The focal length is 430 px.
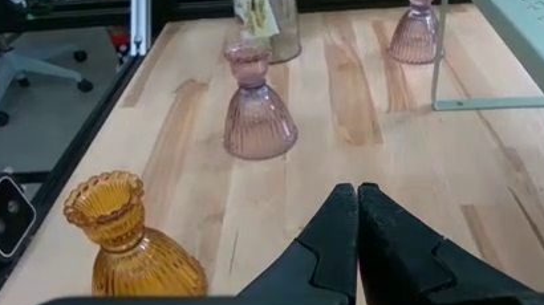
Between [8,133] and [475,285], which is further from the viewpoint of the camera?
[8,133]

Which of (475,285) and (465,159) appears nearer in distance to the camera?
(475,285)

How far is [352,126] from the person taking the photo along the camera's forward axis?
403 mm

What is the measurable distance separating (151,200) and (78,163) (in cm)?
9.4

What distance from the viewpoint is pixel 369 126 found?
400 mm

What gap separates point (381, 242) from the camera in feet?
0.262

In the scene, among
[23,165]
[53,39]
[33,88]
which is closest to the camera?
[23,165]

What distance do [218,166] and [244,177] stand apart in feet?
0.096

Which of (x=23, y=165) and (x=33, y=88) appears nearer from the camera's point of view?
(x=23, y=165)

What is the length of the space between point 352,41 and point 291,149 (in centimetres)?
22.6

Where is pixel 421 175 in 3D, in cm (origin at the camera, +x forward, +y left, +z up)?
(34.1, -12.1, -1.9)

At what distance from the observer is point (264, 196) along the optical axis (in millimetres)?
346

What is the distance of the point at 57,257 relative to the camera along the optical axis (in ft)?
1.062

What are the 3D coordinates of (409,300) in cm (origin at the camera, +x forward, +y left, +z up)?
(6.7, -2.2, -2.3)

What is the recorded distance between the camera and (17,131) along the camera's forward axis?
6.539ft

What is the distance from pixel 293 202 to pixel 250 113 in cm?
8.8

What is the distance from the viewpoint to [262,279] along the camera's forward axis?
0.064 metres

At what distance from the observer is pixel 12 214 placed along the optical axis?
1.044 feet

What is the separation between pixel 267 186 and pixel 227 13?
383 mm

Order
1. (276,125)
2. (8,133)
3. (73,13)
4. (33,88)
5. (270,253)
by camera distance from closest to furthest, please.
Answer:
(270,253)
(276,125)
(73,13)
(8,133)
(33,88)

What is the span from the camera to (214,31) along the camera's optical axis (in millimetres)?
614

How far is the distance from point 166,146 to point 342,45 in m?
0.260

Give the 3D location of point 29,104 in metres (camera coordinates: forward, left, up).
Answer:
(2.174, 1.130, 0.232)
